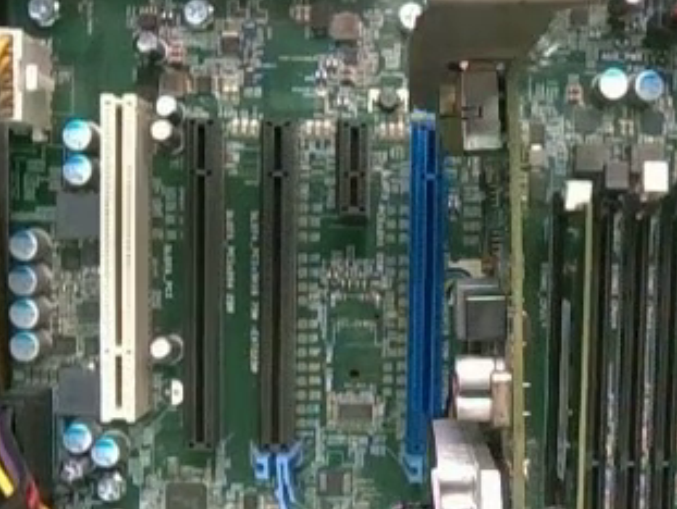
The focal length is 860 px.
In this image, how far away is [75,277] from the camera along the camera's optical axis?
0.243m

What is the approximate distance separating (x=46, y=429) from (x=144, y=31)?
0.111 m

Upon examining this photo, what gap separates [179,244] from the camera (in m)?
0.242

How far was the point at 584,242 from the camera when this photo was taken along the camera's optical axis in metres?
0.207

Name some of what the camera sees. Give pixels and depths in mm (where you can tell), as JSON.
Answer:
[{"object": "gpu", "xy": [471, 468]}, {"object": "motherboard", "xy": [318, 359], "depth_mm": 241}]

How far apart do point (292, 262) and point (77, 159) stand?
0.205 feet

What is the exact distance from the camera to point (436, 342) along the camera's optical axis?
233mm

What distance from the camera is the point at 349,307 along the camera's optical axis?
240 millimetres

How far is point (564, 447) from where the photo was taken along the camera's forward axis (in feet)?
0.768

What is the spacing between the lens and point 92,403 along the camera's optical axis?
24.0 centimetres

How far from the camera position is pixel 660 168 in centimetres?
21.6

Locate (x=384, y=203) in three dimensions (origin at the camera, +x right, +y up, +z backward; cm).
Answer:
(1.3, 1.4, -23.9)

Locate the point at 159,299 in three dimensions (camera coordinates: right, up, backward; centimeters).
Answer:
(-4.9, -1.2, -24.2)

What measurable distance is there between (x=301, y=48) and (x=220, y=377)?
0.093 m

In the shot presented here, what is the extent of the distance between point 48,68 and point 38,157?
0.024 m
